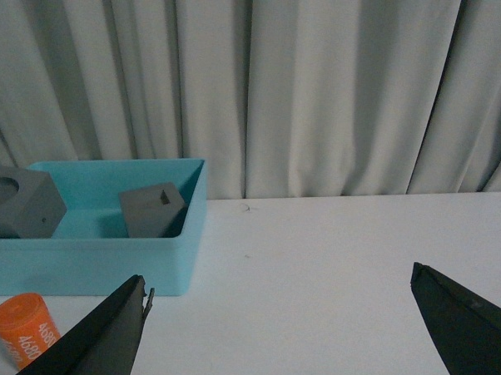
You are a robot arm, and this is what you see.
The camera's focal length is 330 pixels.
Input: left or right: gripper position relative to the blue box at pixel <44, 270> in the image?
Output: right
Input: What lateral direction should the gripper take to retreat from the orange cylinder at pixel <26, 328>?
Output: right
Input: In this photo, which way must the blue box at pixel <44, 270> travel vertically to reach the orange cylinder at pixel <26, 328>: up or down?
Output: down
